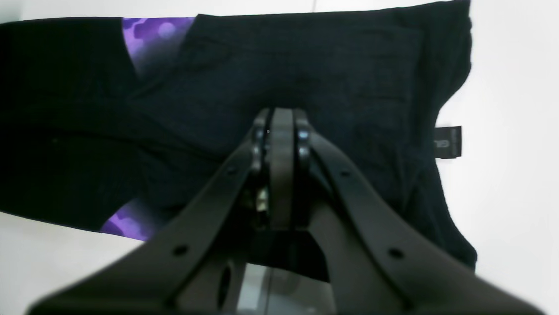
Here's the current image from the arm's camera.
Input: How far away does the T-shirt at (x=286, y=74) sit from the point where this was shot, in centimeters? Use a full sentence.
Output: Seen from the camera, the T-shirt at (x=286, y=74) lies at a depth of 19.6 cm.
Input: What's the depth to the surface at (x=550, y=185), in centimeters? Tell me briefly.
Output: The surface at (x=550, y=185) sits 17.2 cm from the camera.
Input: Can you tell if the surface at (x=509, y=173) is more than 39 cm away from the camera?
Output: nope
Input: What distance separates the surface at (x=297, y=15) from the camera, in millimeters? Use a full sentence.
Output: The surface at (x=297, y=15) has a depth from the camera of 200 mm.
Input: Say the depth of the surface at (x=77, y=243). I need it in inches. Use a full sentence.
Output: The surface at (x=77, y=243) has a depth from the camera of 9.1 in.
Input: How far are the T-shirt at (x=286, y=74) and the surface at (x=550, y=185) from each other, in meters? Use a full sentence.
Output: The vector from the T-shirt at (x=286, y=74) to the surface at (x=550, y=185) has a length of 0.191 m.
